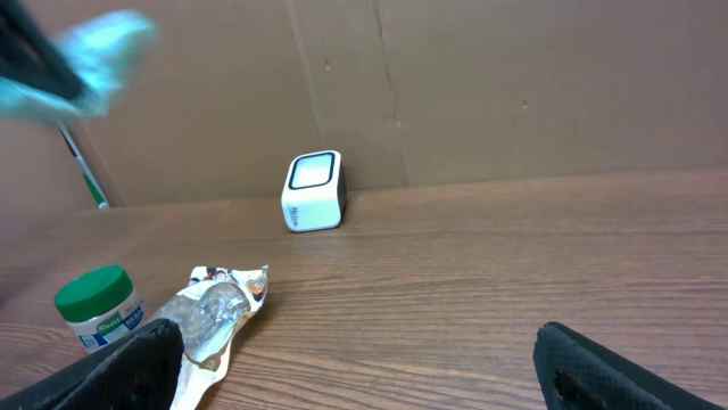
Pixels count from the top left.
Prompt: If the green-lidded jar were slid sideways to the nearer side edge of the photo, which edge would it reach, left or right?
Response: left

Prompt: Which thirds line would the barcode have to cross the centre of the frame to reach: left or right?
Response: right

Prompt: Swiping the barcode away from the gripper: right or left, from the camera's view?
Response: left

